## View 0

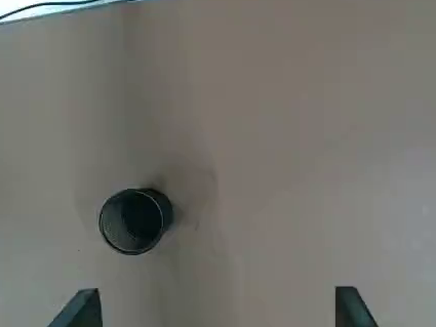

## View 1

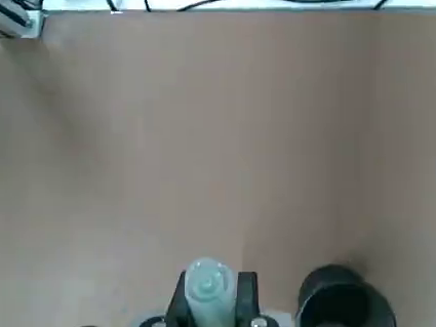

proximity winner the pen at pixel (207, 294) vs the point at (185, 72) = the pen at pixel (207, 294)
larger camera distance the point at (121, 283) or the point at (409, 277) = the point at (121, 283)
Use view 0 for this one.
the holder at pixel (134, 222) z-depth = 62.3 cm
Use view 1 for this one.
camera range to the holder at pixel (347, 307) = 38.4 cm
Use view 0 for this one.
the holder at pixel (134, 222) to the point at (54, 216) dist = 14.0 cm
